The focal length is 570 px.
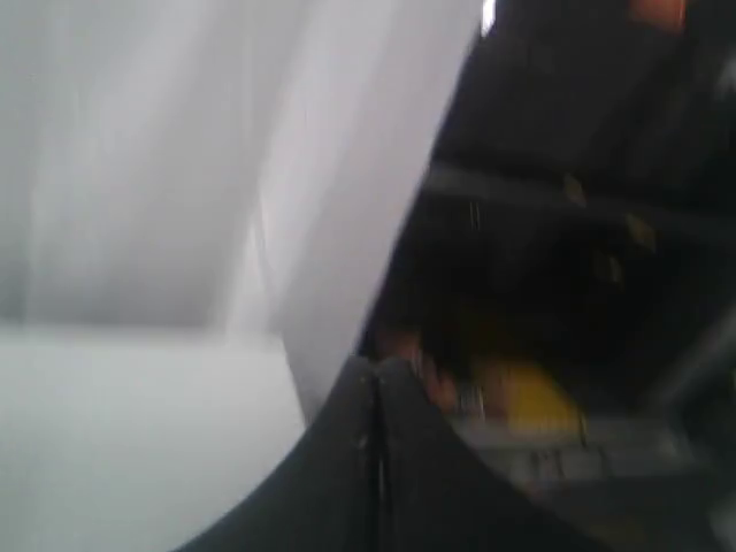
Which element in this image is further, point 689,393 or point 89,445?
point 689,393

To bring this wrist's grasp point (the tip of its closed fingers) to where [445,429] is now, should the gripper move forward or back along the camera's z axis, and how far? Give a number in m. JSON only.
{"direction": "back", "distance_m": 0.033}

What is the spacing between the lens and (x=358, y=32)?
62.5 centimetres

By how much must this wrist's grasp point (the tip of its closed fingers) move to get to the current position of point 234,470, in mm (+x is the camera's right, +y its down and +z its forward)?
(-129, 177, 427)

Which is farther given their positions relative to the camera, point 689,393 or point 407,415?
point 689,393

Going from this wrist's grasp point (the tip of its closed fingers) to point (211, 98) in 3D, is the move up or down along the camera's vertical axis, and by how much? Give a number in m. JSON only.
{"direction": "up", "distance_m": 0.199}

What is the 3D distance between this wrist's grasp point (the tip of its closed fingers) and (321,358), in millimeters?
747

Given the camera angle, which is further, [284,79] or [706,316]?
[706,316]

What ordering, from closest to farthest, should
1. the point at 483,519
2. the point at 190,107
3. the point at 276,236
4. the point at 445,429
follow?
the point at 483,519, the point at 445,429, the point at 190,107, the point at 276,236

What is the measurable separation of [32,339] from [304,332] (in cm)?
33.6

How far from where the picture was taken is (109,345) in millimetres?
650

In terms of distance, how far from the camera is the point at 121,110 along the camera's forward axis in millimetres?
601

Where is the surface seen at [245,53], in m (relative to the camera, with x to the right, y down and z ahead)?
(-0.127, -0.208, 0.599)

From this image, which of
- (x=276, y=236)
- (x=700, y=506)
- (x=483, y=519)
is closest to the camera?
(x=483, y=519)

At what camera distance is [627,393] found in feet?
5.365

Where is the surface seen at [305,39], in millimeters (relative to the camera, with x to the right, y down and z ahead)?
(-66, -227, 611)

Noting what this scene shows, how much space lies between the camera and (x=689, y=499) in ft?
4.647

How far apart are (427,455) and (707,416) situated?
65.48 inches

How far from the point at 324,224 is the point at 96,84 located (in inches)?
11.80

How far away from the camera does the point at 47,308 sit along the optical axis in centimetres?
70.0

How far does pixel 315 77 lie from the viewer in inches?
24.98

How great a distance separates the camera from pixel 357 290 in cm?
80.4

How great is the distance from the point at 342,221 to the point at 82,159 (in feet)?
1.004

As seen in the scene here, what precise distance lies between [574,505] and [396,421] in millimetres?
1586

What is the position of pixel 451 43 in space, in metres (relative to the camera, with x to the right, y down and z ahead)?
(0.098, -0.242, 0.661)

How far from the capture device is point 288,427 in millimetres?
622

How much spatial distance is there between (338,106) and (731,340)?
50.68 inches
